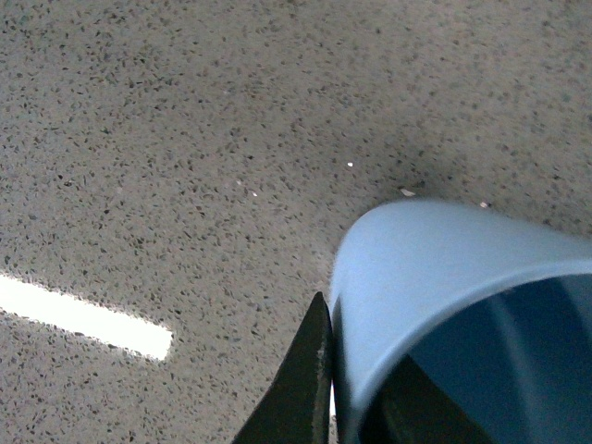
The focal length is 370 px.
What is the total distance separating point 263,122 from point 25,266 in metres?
0.134

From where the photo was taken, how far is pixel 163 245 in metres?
0.176

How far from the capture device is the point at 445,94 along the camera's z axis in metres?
0.171

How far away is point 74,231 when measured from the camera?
175 mm

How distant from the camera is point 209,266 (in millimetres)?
178

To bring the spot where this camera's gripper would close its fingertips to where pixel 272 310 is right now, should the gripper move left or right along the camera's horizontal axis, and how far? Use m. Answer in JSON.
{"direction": "left", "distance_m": 0.020}

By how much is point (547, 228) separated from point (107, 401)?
0.234 m

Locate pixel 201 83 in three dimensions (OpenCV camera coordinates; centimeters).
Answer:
(-4.3, -6.6, 16.9)

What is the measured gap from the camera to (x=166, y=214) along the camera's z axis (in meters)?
0.175

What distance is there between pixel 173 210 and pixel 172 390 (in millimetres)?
91

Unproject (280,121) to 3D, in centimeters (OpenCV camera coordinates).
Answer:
(-0.7, -4.9, 17.1)

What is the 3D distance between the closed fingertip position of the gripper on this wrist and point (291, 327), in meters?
0.086

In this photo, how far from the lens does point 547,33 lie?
0.169m

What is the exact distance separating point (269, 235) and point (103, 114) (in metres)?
0.096

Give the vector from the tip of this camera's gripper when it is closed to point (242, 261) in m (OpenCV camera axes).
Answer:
(-0.034, -0.005, 0.076)

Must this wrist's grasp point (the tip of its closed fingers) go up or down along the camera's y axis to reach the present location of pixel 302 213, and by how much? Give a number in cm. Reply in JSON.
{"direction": "up", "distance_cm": 2.8}

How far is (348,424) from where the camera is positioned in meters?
0.066

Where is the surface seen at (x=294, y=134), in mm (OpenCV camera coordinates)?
(0, -43, 172)

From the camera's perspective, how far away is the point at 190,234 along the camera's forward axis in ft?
0.577

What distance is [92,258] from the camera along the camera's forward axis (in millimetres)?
177

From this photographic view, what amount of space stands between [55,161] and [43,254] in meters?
0.045

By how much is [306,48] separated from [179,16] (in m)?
0.059
